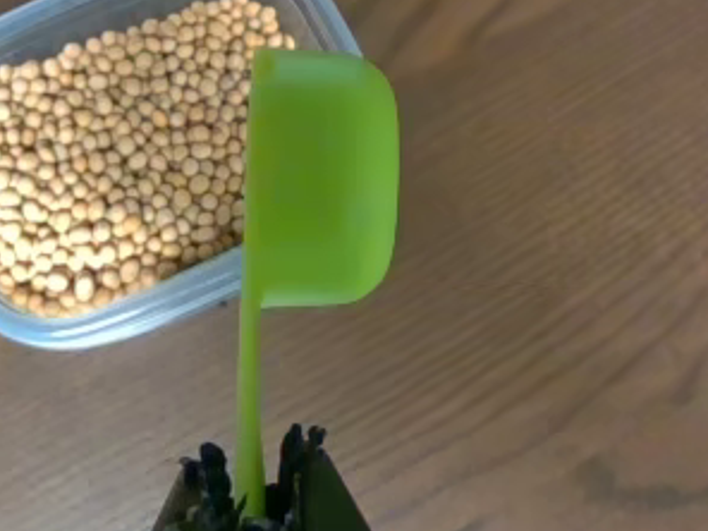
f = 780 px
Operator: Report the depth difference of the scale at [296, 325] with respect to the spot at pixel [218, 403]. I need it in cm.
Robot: I can't tell, because I don't see any scale.
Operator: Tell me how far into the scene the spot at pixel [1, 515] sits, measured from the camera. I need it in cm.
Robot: It's about 29.3 cm away.
